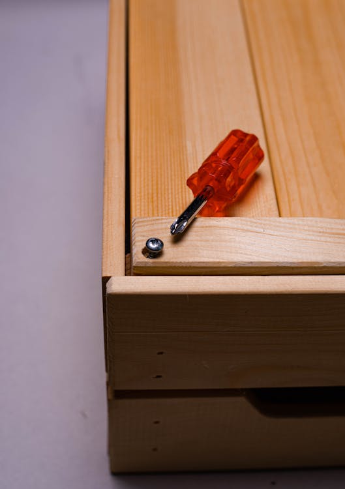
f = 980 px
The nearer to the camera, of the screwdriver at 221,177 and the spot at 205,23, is the screwdriver at 221,177.
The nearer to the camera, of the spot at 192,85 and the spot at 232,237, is the spot at 232,237.
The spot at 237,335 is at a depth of 56.7 cm.
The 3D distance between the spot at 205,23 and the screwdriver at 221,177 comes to 20.2 cm.
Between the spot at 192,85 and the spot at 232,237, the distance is 17.2 cm.
